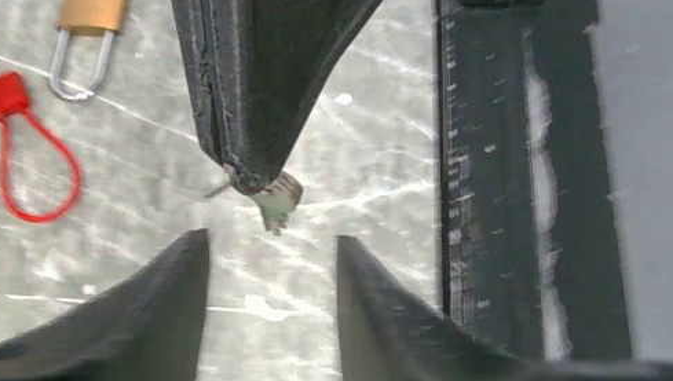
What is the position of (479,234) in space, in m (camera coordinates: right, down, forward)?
(0.102, 0.032, 0.438)

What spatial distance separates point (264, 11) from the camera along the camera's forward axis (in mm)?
107

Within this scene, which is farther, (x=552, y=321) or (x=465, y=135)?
(x=465, y=135)

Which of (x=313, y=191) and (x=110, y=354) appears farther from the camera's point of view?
(x=313, y=191)

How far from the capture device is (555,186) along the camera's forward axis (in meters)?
0.446

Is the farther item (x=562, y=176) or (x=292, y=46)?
(x=562, y=176)

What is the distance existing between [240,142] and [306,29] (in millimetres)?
27

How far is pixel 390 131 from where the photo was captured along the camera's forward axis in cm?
47.0

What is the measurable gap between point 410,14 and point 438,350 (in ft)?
1.516

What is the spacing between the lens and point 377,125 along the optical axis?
1.548ft

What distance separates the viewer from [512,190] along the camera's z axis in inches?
17.61

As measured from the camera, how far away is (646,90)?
472mm

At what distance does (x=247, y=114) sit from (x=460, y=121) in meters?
0.380

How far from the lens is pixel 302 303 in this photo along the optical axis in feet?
1.395

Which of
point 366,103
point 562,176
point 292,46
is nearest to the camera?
point 292,46

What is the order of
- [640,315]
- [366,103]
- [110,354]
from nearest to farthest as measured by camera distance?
[110,354]
[640,315]
[366,103]

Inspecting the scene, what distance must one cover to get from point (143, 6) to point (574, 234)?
0.403 metres

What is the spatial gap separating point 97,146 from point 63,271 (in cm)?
10.4

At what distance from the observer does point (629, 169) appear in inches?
17.69

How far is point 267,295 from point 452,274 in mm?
132

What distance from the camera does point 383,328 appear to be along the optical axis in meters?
0.089

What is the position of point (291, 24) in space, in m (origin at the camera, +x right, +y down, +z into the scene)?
(-0.009, -0.032, 0.113)

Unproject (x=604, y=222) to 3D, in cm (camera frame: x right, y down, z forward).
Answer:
(19.0, 2.2, 43.5)
